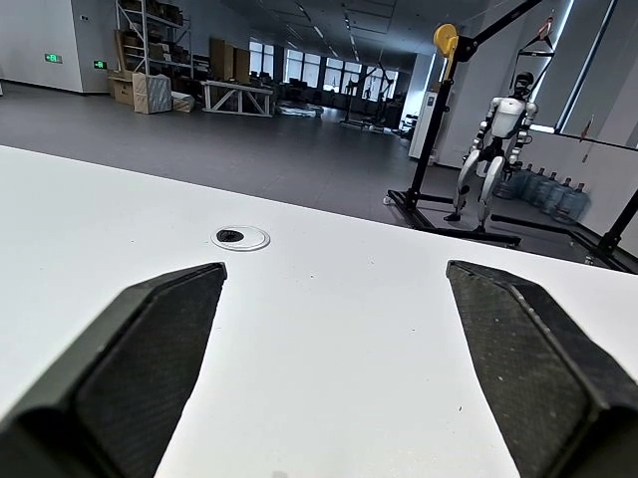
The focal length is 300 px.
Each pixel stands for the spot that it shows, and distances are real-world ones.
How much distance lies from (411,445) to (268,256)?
7.95 inches

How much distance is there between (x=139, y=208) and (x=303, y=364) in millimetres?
281

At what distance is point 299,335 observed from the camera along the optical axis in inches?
8.49

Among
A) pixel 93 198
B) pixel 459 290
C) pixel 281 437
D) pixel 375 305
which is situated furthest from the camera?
pixel 93 198

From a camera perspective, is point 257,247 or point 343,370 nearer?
point 343,370

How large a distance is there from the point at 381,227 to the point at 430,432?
0.281 meters

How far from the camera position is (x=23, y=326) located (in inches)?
7.22

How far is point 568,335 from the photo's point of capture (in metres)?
0.057

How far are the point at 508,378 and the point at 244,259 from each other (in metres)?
0.255

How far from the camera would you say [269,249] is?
31.4cm

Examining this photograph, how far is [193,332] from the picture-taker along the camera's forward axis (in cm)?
7.9

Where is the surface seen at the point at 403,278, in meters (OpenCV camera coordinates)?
(0.073, 0.025, 0.308)

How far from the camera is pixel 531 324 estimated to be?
6.0 centimetres

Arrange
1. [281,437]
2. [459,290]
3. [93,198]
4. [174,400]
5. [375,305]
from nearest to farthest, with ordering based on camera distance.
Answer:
1. [174,400]
2. [459,290]
3. [281,437]
4. [375,305]
5. [93,198]

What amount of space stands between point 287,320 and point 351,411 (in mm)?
81

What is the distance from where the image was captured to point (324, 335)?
0.220m

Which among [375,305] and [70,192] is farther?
[70,192]

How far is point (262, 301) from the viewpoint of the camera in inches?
9.47

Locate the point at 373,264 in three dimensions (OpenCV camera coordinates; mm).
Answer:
(45, 12, 323)

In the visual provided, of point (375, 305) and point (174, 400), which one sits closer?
point (174, 400)

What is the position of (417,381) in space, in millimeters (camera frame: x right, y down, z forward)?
(56, 84, 198)

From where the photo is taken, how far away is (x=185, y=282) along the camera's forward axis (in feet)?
0.246

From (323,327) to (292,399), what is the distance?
6.4 cm
